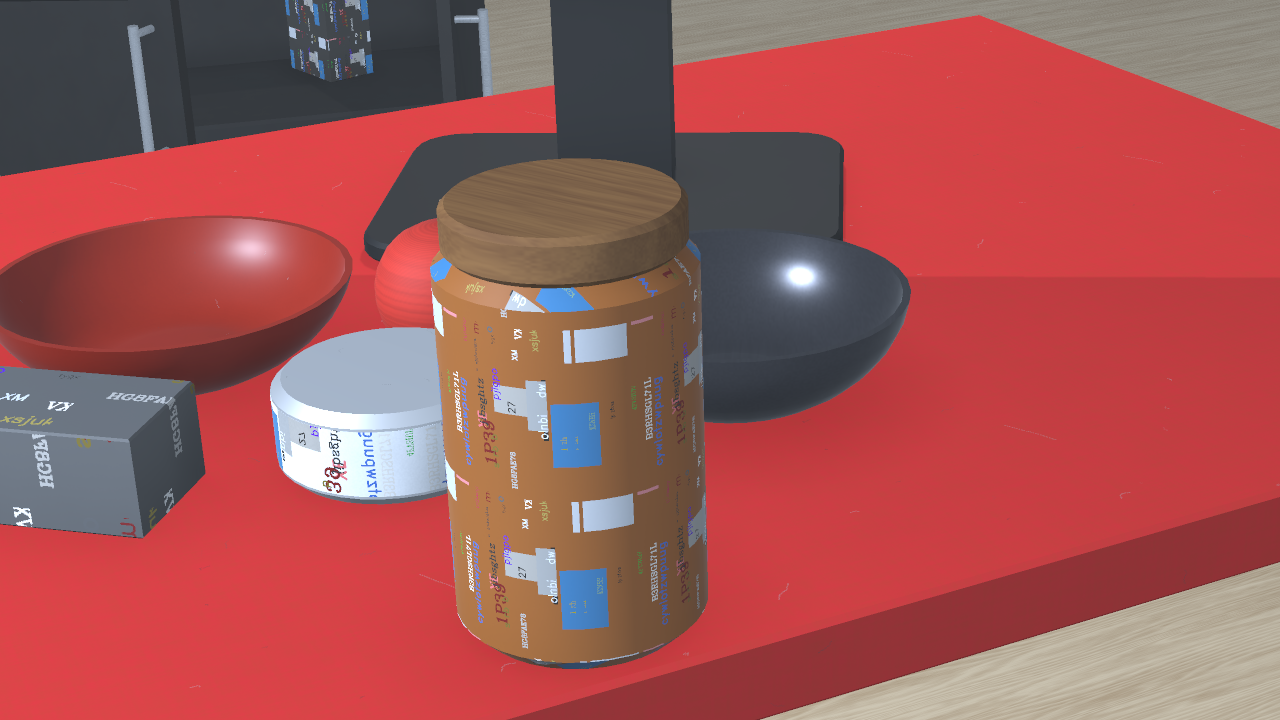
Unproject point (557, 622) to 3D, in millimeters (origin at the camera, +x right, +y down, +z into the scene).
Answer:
(-24, 78, 622)

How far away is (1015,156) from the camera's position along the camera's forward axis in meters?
1.064

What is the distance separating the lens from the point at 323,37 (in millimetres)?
2578

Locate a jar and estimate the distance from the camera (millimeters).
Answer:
(572, 409), 594 millimeters

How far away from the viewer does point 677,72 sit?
1224 mm

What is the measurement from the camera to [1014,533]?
704 mm

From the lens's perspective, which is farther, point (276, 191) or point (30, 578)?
point (276, 191)

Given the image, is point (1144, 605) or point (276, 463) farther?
point (1144, 605)

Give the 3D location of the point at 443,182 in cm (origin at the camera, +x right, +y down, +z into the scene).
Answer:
(-9.6, -8.7, 102.6)

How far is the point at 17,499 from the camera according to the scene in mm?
727

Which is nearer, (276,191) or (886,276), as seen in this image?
(886,276)

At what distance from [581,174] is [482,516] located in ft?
0.347

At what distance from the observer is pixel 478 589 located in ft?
2.077

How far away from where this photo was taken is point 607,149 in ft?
3.321

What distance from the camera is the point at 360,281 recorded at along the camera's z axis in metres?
0.936

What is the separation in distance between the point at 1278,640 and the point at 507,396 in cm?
164.2

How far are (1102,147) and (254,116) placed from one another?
157.2 cm

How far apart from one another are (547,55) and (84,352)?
339.7 centimetres
